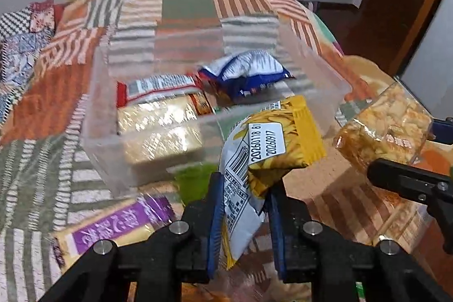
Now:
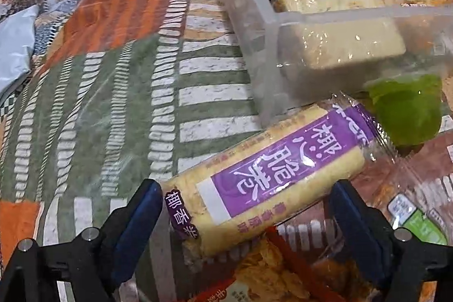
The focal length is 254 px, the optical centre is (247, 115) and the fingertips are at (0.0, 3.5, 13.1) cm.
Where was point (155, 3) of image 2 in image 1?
[68, 106]
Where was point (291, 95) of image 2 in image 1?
[127, 180]
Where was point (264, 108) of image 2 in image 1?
[112, 188]
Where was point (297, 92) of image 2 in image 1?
[131, 177]
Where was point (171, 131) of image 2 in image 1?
[67, 196]
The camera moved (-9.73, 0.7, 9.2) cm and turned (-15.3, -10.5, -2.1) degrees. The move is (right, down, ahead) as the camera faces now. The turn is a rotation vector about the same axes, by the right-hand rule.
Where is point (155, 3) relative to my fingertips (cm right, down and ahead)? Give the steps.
Same point in image 1: (68, 106)
Lens distortion: too large to triangulate
Depth by eye: about 21.5 cm
Right of the camera: about -8.9 cm
Down from the camera: about -10.7 cm
From the fingertips = (right, down, depth) - fingertips = (-8.9, -10.7, 21.5) - (0.0, 3.5, 13.1) = (-8.9, -14.2, 8.4) cm
Is that point where the fingertips would close? no
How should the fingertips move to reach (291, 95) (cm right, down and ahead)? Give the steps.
Same point in image 1: (127, 180)
Lens distortion: too large to triangulate
Depth by eye: about 13.9 cm
Right of the camera = (x - centre x) * depth / focal length = (291 - 247) * 13.9 / 254 = 2.4 cm
Down from the camera = (y - centre y) * depth / focal length = (95 - 115) * 13.9 / 254 = -1.1 cm
From the fingertips = (right, down, depth) - fingertips = (2.4, -1.1, 13.9) - (0.0, 3.5, 13.1) = (2.4, -4.6, 0.8) cm
Is that point where the fingertips would close? no
